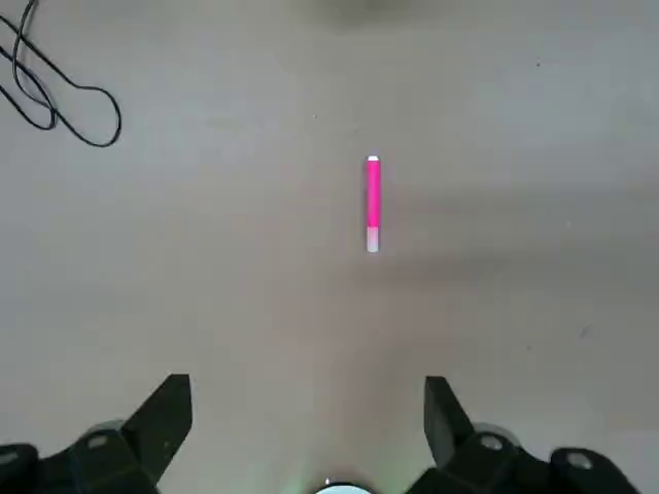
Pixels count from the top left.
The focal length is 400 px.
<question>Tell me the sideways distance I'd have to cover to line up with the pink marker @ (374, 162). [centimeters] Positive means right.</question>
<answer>5.9</answer>
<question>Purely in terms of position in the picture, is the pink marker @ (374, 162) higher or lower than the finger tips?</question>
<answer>higher</answer>
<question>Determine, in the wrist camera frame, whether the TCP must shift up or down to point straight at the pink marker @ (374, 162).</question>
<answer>up</answer>
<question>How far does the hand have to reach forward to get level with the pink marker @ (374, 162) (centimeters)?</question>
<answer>40.3</answer>
